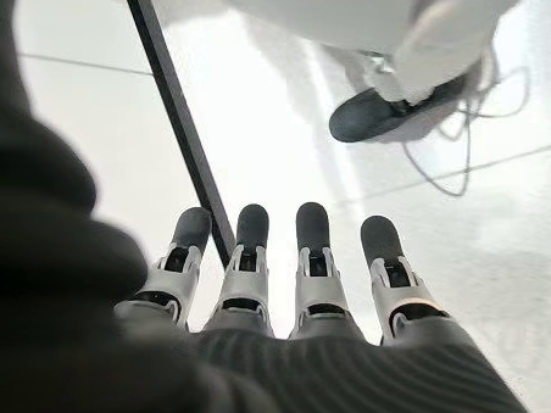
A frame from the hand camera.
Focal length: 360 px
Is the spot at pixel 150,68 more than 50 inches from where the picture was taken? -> no
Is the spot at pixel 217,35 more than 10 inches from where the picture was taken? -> yes
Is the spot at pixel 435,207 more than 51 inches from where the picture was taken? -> no
